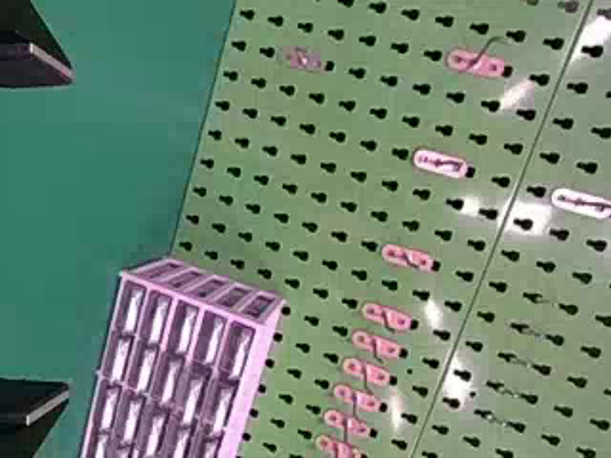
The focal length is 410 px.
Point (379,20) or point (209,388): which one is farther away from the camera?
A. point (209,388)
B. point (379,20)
B
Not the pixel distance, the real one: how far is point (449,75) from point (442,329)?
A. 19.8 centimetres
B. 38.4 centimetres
B
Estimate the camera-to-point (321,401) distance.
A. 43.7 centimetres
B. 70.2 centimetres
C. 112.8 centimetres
B
